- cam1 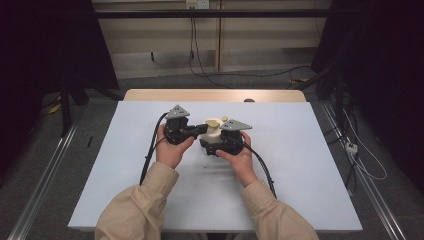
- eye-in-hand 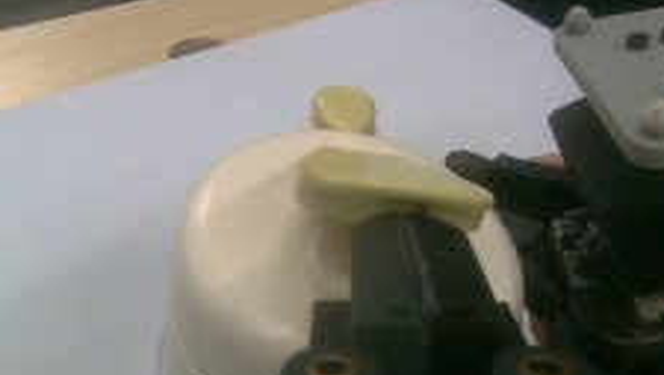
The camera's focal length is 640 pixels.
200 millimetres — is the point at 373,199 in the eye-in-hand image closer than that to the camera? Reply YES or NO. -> YES
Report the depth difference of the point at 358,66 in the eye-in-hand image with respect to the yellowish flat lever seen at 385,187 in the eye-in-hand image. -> 317 millimetres
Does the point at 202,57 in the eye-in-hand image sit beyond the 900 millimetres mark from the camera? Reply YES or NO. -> NO
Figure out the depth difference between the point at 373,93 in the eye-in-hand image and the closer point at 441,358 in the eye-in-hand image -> 319 millimetres
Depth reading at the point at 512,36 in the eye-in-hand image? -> 491 millimetres
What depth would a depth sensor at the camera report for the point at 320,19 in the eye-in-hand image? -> 454 millimetres
